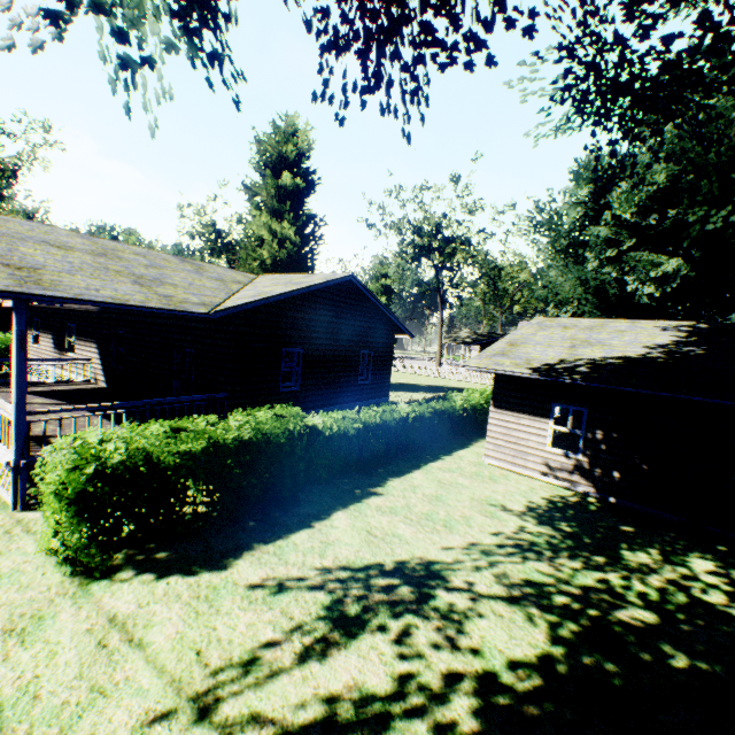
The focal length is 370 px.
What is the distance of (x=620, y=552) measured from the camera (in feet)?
26.8

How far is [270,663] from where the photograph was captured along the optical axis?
4699 millimetres

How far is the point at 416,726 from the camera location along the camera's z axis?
13.4 ft

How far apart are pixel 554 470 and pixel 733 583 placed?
16.0 ft

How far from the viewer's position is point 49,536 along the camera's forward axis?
5.95 metres

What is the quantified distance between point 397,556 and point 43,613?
5571mm

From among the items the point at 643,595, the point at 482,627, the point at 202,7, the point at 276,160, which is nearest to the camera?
the point at 202,7

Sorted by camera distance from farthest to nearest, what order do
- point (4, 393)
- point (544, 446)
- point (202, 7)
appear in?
point (4, 393)
point (544, 446)
point (202, 7)

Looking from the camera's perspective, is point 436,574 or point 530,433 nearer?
point 436,574

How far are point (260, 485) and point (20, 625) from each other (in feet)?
13.3

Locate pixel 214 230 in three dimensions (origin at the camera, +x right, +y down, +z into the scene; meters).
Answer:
(-21.19, -18.96, 50.78)

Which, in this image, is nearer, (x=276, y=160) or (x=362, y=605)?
(x=362, y=605)

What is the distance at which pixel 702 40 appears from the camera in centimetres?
643

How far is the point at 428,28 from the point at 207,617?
9.90 metres

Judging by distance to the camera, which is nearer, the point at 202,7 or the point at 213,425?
the point at 202,7

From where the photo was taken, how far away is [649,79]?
873cm

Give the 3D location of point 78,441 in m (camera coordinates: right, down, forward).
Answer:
(-4.79, 1.23, 6.09)

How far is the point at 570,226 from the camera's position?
24.8 metres

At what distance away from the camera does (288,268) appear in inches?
1116

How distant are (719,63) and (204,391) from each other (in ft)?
71.8

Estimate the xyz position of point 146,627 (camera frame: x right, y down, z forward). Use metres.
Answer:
(-3.05, 3.59, 5.07)

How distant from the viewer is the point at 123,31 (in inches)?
163

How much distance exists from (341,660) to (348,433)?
6296 mm
